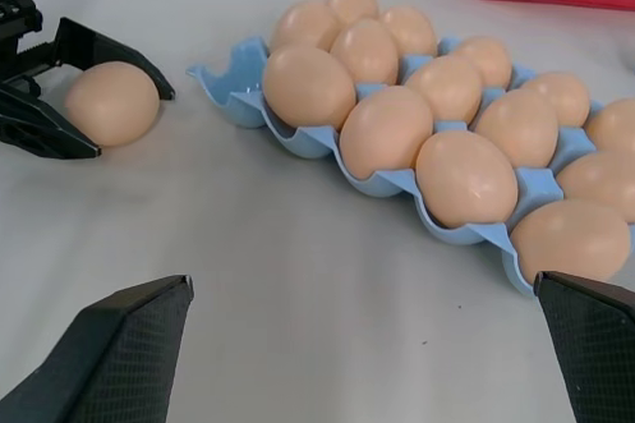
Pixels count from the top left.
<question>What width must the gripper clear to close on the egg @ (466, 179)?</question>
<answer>4.2 cm.</answer>
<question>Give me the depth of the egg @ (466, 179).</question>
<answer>21.6 cm.</answer>
